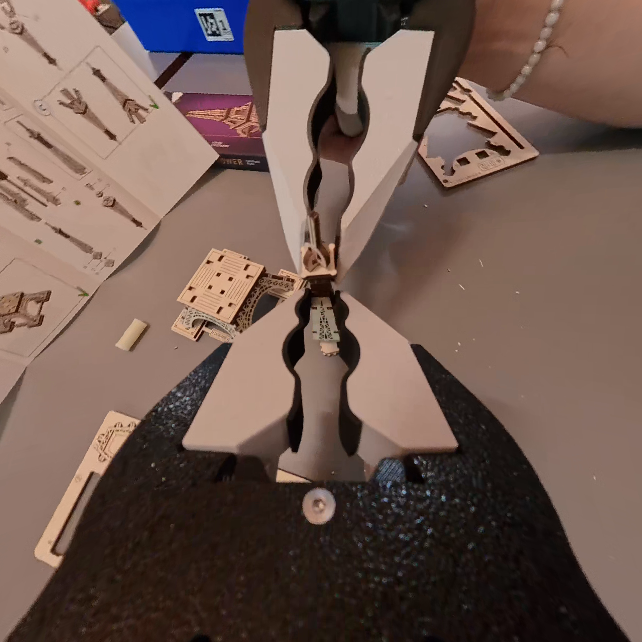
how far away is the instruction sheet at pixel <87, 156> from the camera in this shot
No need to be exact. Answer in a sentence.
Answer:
Measured from the camera, the instruction sheet at pixel <87, 156> is 0.23 m away.
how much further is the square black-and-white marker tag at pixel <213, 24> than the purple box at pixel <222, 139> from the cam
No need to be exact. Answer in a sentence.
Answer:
Compared with the purple box at pixel <222, 139>, the square black-and-white marker tag at pixel <213, 24> is farther from the lens by 0.06 m.
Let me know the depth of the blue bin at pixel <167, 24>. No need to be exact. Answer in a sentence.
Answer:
The blue bin at pixel <167, 24> sits 0.35 m from the camera.
